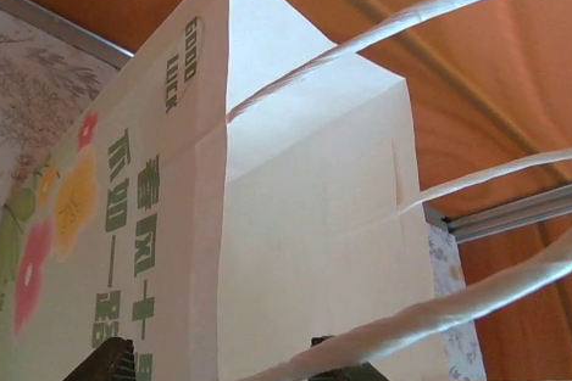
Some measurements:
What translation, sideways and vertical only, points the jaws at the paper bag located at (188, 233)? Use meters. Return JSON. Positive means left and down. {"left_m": 0.010, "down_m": -0.003}
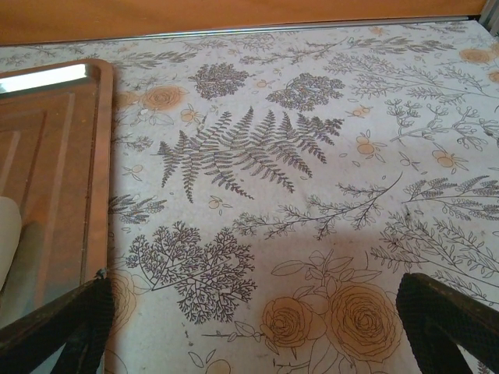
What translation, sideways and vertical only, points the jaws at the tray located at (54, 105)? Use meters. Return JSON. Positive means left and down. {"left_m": 0.194, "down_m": -0.013}
